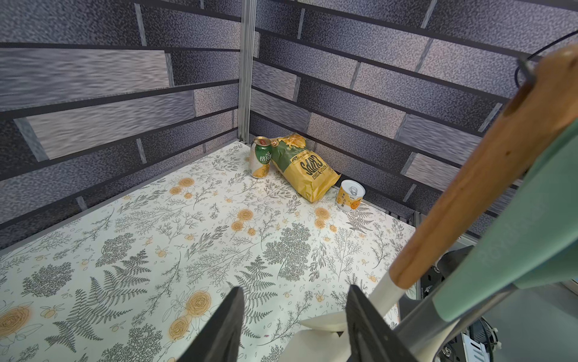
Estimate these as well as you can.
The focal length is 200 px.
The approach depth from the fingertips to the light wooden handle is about 1.6 cm.
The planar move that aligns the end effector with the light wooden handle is 8.5 cm to the right and 5.2 cm up.
